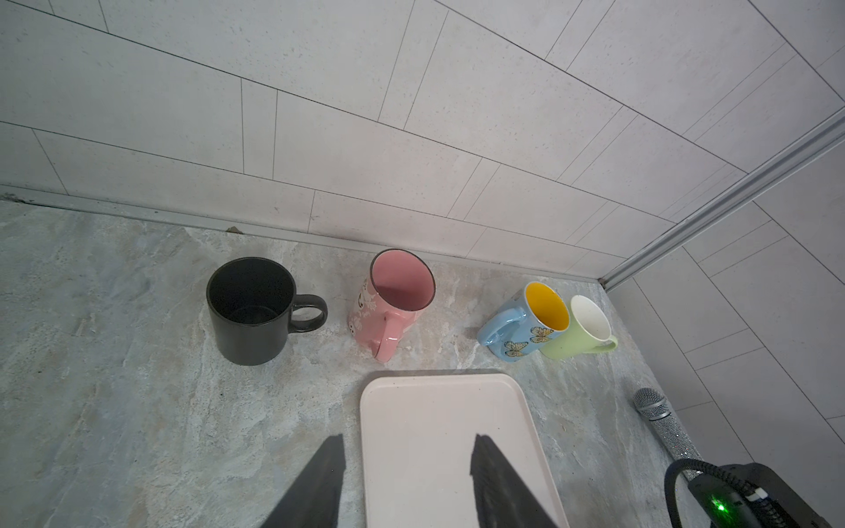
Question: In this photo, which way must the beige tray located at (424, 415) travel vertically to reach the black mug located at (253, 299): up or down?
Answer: Up

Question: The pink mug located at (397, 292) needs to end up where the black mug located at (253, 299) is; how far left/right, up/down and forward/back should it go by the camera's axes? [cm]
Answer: Left: 17.5 cm, down: 0.5 cm and back: 5.4 cm

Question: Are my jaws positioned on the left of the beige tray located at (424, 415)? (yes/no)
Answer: Yes

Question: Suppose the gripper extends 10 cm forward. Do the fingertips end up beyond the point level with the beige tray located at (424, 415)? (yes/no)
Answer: No

